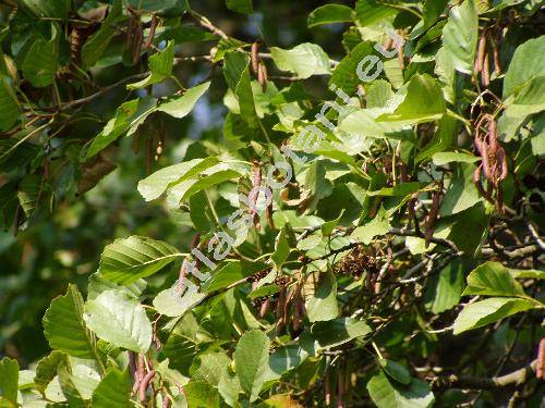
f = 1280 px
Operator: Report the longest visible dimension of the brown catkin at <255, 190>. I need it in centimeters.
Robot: I make the brown catkin at <255, 190> about 5.0 centimeters.
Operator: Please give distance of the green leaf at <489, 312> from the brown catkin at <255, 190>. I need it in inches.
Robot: About 8.0 inches apart.
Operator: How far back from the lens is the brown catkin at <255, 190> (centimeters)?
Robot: The brown catkin at <255, 190> sits about 97.9 centimeters away.
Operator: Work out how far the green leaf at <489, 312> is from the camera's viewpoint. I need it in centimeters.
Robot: It's about 89.7 centimeters away.
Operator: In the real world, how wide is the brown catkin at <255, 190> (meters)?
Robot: That'd be about 0.006 meters.
